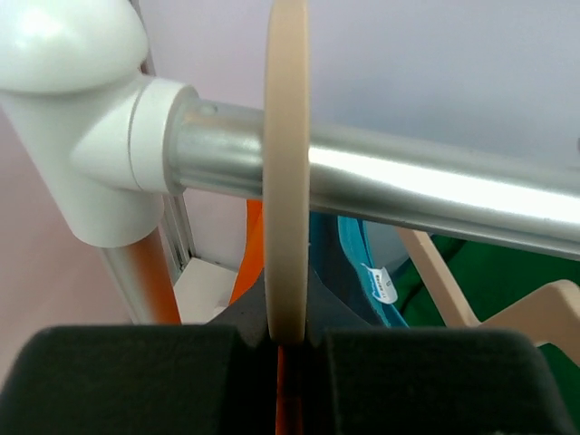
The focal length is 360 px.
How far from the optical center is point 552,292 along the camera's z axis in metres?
0.115

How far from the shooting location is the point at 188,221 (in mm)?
599

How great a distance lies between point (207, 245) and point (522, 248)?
60.2cm

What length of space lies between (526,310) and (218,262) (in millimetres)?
592

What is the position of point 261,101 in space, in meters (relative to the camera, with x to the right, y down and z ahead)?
(-0.033, -0.125, 0.373)

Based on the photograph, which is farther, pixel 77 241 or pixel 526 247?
pixel 77 241

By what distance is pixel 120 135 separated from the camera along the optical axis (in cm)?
6.5

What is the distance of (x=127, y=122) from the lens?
64mm

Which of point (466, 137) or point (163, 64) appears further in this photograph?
point (163, 64)

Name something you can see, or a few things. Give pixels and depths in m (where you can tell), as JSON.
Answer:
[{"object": "cream hanger hook", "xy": [286, 181]}, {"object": "rail", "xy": [408, 186], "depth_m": 0.070}]

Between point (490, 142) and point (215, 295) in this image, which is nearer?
point (490, 142)

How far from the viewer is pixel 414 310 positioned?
1.434ft

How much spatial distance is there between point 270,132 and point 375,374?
4.2 cm

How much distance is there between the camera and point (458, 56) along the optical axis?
0.283 m

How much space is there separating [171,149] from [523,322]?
133 mm

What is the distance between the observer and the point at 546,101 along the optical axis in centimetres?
28.8

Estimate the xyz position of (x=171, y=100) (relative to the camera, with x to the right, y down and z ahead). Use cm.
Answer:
(-2.3, -2.3, 6.7)

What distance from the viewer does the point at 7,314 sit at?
0.329m
